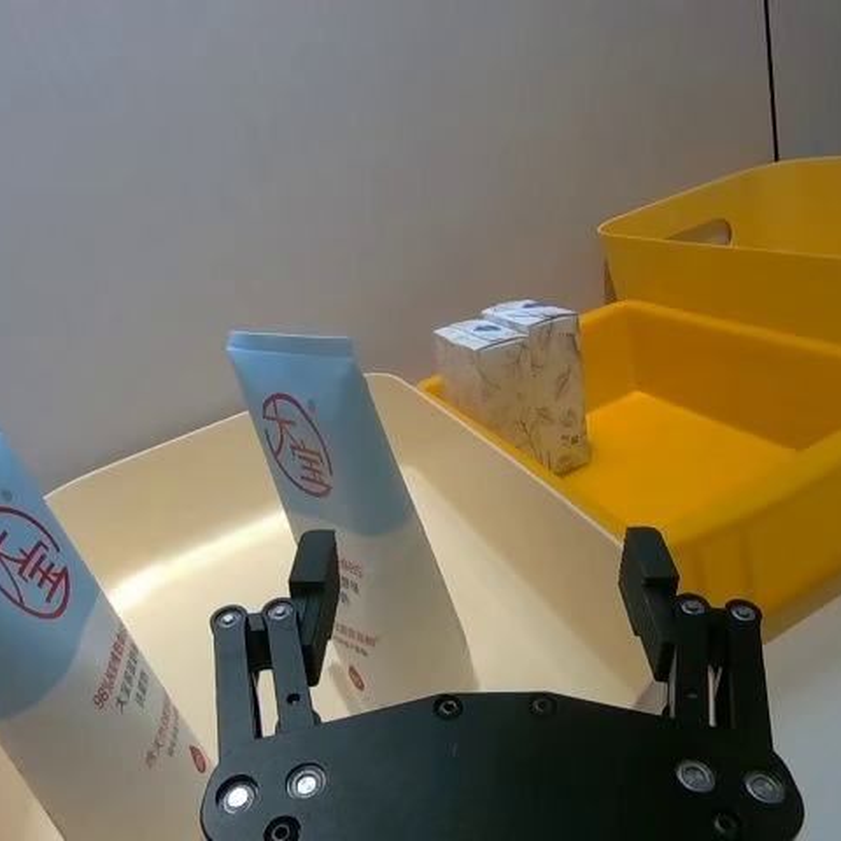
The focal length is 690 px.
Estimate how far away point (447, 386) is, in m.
0.42
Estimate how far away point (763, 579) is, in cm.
27.8
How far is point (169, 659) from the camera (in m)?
0.37
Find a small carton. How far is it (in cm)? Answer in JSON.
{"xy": [558, 424], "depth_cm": 41.4}
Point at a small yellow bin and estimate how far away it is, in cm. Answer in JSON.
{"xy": [768, 447], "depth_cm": 40.4}
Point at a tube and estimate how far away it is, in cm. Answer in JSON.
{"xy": [25, 626], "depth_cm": 19.0}
